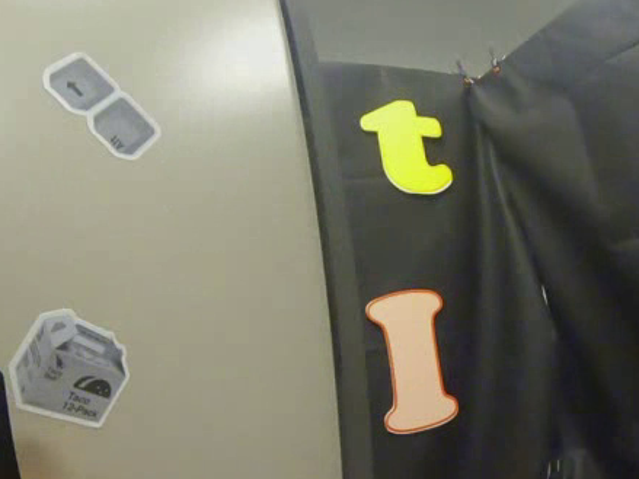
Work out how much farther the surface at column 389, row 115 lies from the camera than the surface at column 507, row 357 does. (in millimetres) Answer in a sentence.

It's 171 mm farther away.

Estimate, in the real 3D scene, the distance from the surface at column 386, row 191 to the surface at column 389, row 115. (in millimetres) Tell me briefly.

~243 mm

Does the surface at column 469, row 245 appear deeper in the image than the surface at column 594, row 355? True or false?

True

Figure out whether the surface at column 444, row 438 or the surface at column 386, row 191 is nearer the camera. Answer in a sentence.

The surface at column 444, row 438 is closest.

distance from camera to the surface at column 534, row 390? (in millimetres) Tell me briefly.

About 835 mm.

